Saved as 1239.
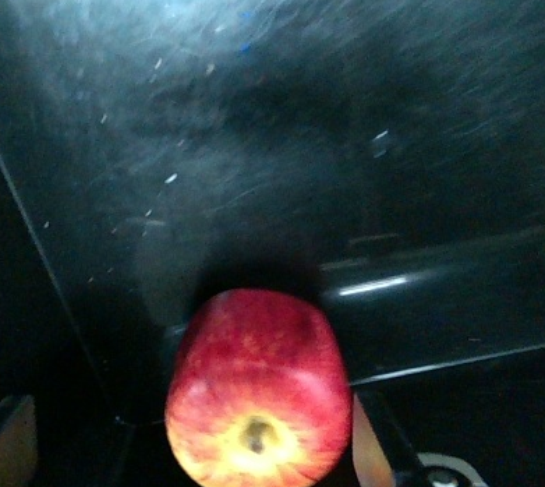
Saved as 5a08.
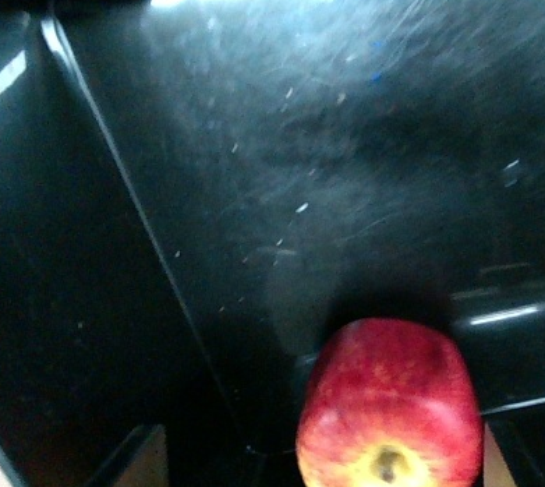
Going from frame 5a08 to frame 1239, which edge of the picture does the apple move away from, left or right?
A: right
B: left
A: right
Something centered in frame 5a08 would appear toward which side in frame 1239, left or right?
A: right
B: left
B: left
